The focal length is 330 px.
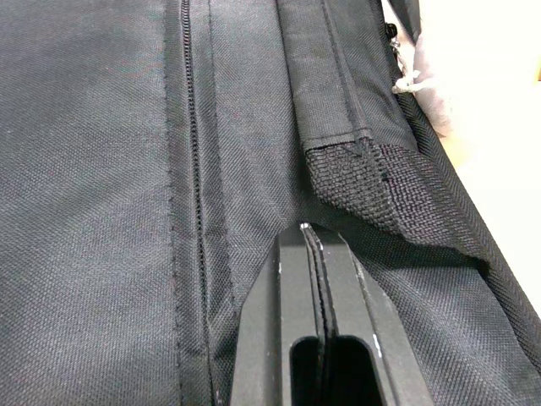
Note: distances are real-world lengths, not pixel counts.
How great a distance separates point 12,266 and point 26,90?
65mm

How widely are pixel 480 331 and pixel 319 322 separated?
5.3 centimetres

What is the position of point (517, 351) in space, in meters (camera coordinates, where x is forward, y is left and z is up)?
(0.084, -0.061, -0.038)

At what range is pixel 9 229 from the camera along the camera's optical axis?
9.0 cm

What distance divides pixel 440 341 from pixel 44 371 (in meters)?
0.094

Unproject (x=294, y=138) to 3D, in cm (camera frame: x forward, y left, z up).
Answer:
(11.2, -0.7, 2.1)

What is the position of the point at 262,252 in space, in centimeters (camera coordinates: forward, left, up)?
(9.3, 0.3, -1.4)

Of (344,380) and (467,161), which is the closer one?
(344,380)

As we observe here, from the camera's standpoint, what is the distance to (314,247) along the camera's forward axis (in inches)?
3.02

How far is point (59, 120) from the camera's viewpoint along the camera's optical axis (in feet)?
0.360

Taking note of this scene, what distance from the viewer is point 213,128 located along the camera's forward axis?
109 mm

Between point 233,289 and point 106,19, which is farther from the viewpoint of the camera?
point 106,19

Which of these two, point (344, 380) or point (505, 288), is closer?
point (344, 380)

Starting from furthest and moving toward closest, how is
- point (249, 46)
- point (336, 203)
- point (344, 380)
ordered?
point (249, 46) → point (336, 203) → point (344, 380)

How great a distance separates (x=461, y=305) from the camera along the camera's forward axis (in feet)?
0.301

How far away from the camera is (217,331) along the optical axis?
8.3cm

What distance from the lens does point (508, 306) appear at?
3.64 inches

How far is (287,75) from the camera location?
12.1 centimetres

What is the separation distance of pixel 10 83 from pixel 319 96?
0.360 feet

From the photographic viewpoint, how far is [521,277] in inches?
3.93

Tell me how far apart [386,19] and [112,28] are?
0.113m

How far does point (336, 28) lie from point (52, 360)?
0.139 metres

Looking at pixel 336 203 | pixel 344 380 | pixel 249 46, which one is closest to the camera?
pixel 344 380
